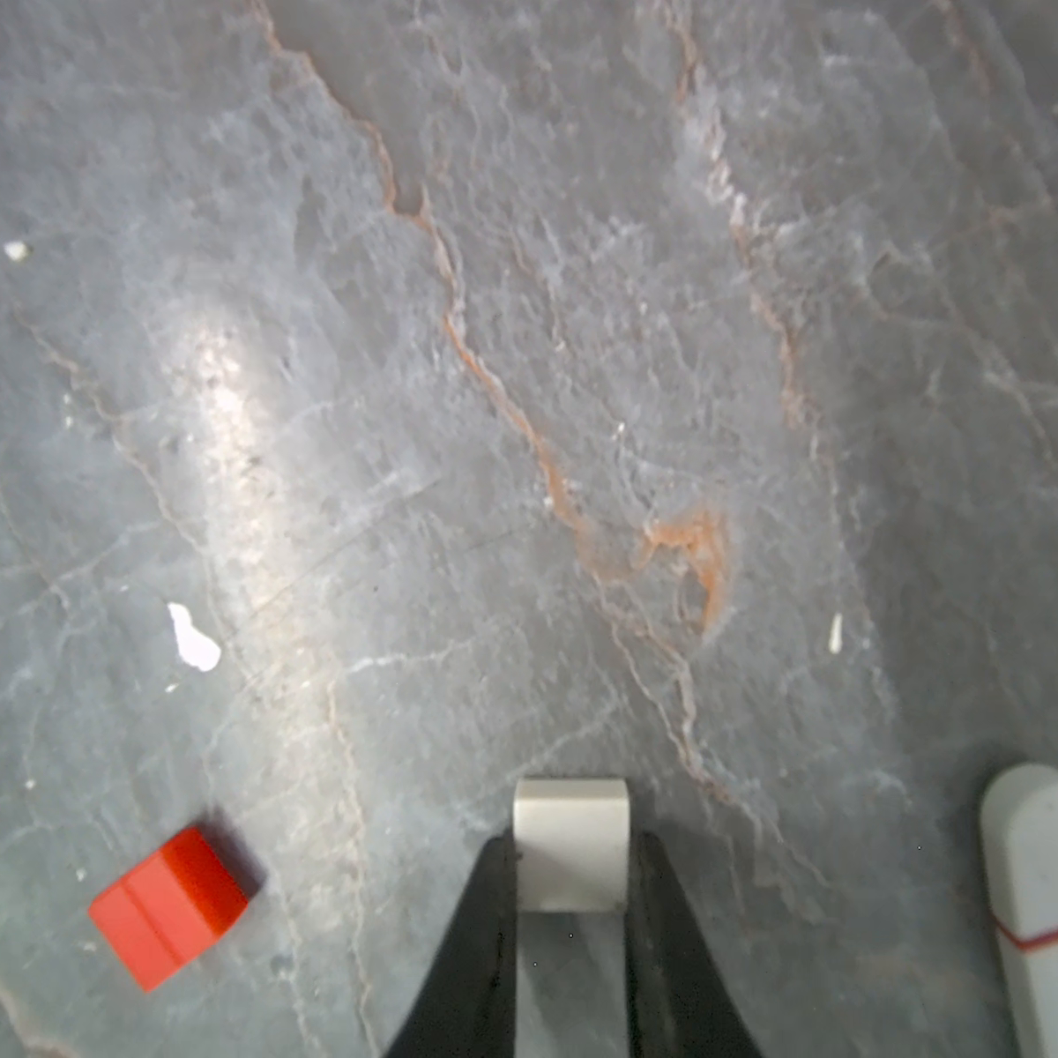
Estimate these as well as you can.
### Does the red cap at <167, 905> need to be pushed right or left to be horizontally centred in the photo?
Right

### Taking the red cap at <167, 905> as the fixed target, in which direction, right or left, must the white cap at <570, 838> travel within the frame?
Left

### Check this for me: is the white cap at <570, 838> wider than 30 millimetres? Return a boolean.
False

